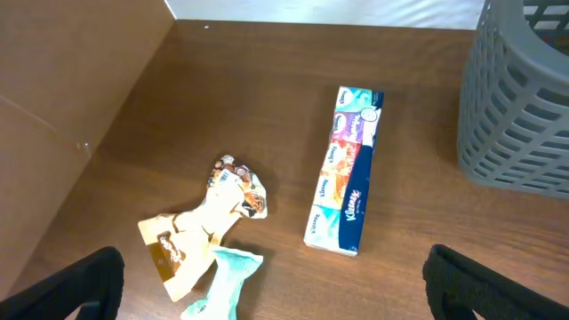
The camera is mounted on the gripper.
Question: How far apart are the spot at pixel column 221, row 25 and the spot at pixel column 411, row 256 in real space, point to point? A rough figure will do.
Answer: 0.67 m

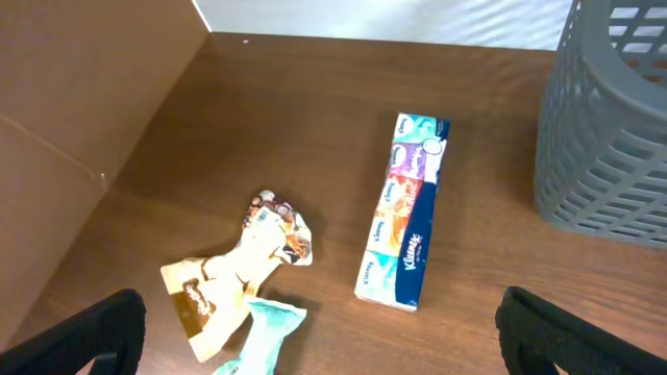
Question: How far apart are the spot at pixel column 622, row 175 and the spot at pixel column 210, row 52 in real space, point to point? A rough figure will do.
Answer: 0.76 m

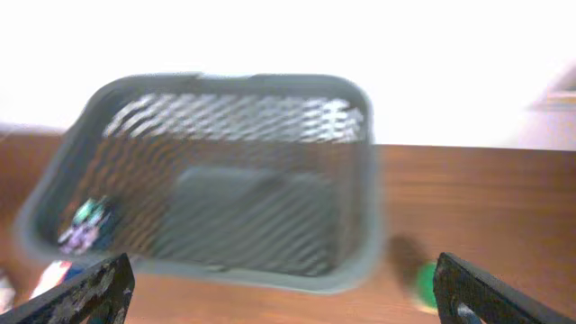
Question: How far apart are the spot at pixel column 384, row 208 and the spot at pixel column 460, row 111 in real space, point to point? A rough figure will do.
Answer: 0.24 m

